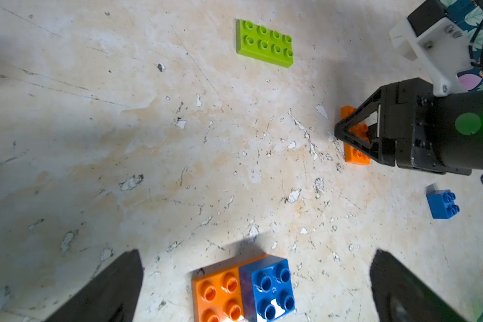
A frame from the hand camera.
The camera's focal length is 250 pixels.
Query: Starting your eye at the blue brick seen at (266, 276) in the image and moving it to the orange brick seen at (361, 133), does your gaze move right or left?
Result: right
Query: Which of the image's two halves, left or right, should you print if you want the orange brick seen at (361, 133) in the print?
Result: right
